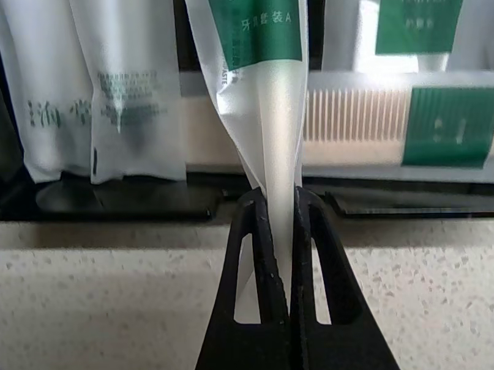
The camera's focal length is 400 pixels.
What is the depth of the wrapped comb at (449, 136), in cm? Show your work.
Actual span ≈ 3.8 cm
Edges: (449, 180), (451, 71)
Span in pixels = √((451 - 449)² + (180 - 71)²) = 109 px
Distance = focal length · actual span / span in pixels = 400 · 3.8 / 109 = 13.9 cm
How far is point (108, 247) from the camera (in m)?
0.199
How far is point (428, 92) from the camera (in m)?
0.131
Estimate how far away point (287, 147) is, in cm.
12.1
